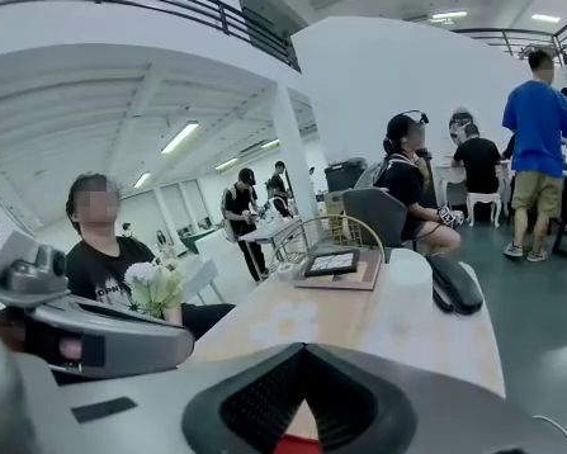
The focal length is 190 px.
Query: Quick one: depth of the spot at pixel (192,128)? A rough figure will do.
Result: approximately 2.7 m
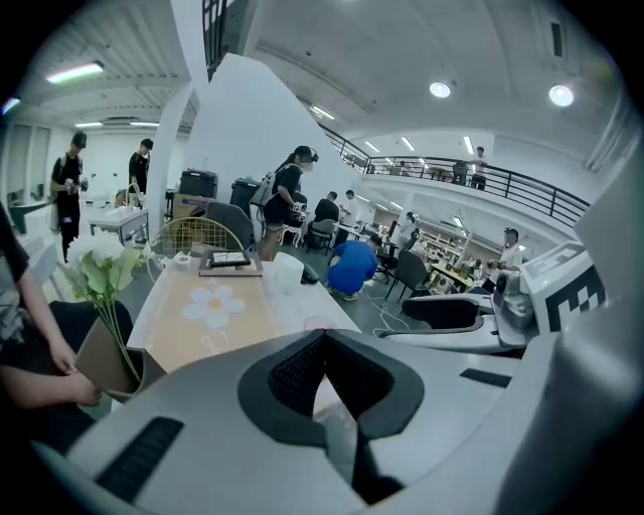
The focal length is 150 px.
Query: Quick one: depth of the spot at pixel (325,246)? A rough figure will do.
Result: approximately 3.6 m
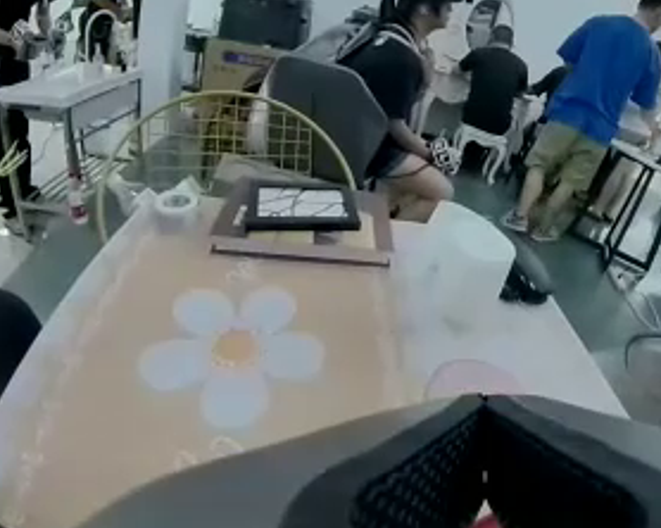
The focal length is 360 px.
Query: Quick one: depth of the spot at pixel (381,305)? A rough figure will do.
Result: approximately 0.4 m
